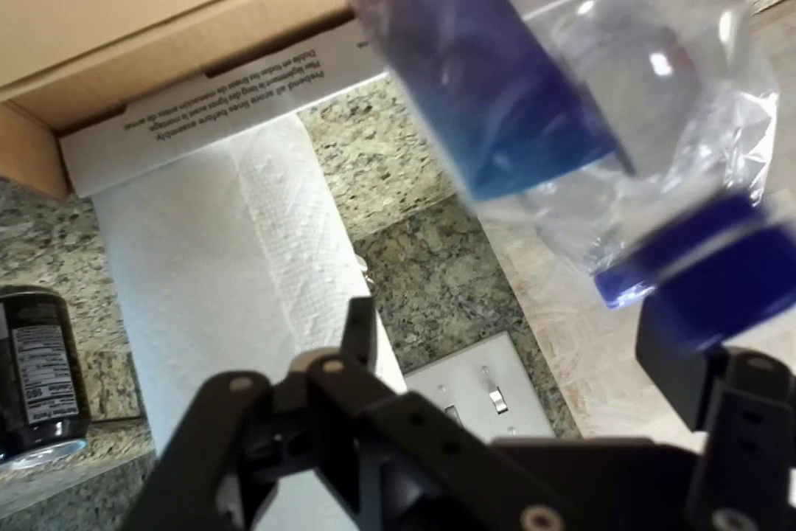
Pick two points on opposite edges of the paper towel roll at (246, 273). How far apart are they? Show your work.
Physical size: about 12.2 cm
Opposite edges: (125, 322), (346, 235)
Size in the image = sqrt((346 - 125)^2 + (322 - 235)^2) = 238 px
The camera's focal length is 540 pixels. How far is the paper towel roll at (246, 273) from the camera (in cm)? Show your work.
Depth = focal length * physical size / size in the image = 540 * 12.2 / 238 = 27.7 cm
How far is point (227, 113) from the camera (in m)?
0.264
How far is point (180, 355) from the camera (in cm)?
24.9
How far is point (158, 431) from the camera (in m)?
0.259
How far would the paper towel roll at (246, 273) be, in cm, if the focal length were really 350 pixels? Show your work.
Depth = focal length * physical size / size in the image = 350 * 12.2 / 238 = 17.9 cm
